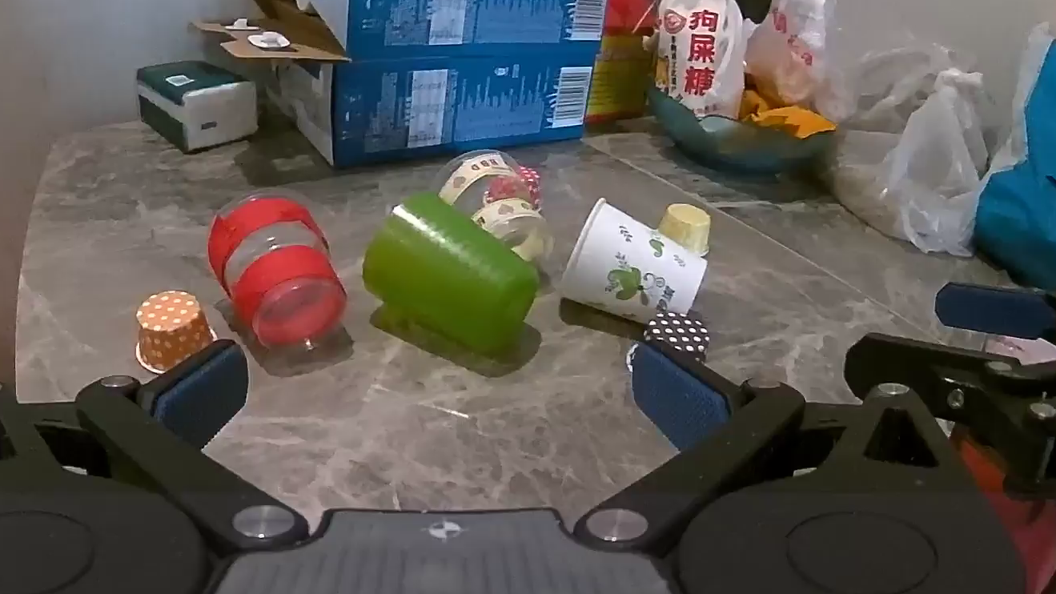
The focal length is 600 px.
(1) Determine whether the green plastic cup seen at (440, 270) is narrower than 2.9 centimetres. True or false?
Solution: false
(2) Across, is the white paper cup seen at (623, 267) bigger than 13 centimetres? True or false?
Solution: false
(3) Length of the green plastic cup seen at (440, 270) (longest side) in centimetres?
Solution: approximately 9.4 centimetres
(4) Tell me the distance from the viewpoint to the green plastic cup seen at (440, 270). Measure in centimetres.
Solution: approximately 31.4 centimetres
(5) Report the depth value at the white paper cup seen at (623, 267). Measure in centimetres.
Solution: approximately 33.9 centimetres
